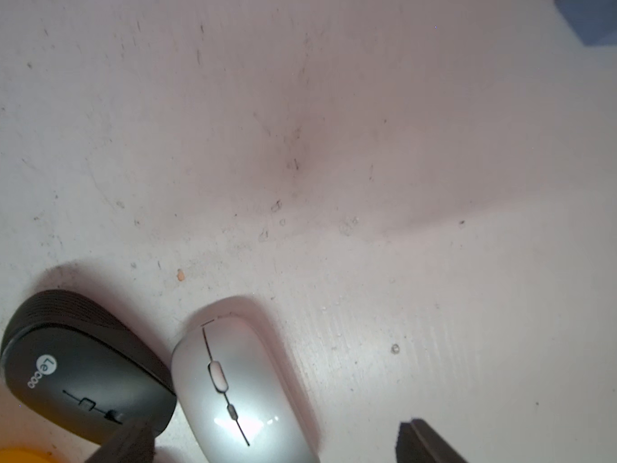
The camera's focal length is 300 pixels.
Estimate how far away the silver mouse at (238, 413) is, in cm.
16.6
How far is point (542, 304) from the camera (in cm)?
17.0
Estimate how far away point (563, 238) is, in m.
0.162
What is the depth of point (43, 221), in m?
0.165
